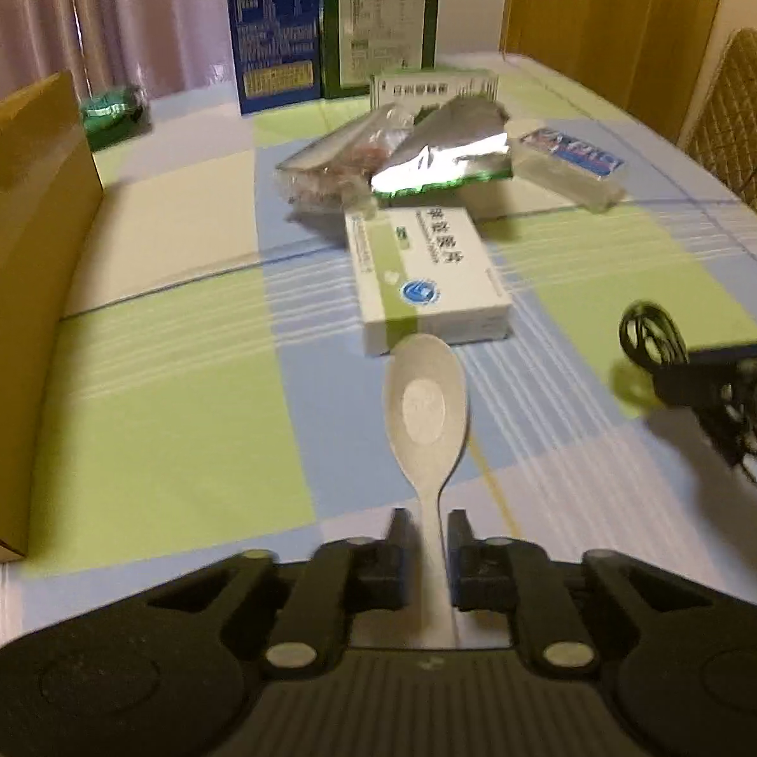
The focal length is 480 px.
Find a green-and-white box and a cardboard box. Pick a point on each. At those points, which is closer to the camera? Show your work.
Green-and-white box: at (427, 275), depth ≈ 21.7 cm
Cardboard box: at (275, 34), depth ≈ 33.3 cm
Depths: 21.7 < 33.3
Answer: green-and-white box
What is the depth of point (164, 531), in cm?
15.9
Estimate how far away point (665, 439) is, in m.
0.197
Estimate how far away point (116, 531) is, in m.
0.156
